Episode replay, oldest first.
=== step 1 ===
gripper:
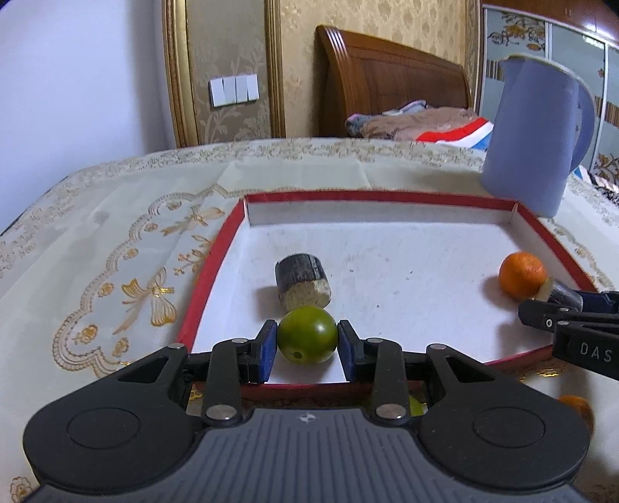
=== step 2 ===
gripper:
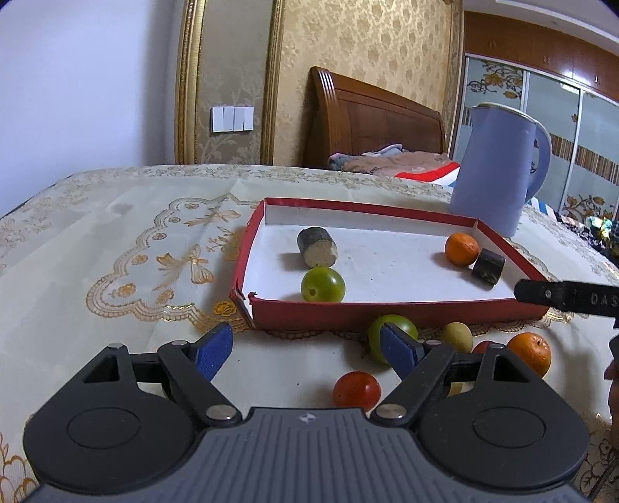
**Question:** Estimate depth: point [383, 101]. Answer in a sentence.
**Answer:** It's roughly 146.6 centimetres from the lens.

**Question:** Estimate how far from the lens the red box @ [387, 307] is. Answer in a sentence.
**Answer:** It's about 19.0 centimetres away.

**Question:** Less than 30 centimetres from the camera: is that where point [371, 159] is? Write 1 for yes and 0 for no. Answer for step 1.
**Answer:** 0

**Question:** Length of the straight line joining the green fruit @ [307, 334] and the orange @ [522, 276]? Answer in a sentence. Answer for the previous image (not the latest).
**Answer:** I'd say 17.5 centimetres.

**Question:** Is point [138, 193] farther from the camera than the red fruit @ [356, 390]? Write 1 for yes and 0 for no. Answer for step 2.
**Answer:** 1

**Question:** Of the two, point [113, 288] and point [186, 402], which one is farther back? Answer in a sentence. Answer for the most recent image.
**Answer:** Point [113, 288] is more distant.

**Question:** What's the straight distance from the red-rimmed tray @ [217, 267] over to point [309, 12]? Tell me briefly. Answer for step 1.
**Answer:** About 116.3 centimetres apart.

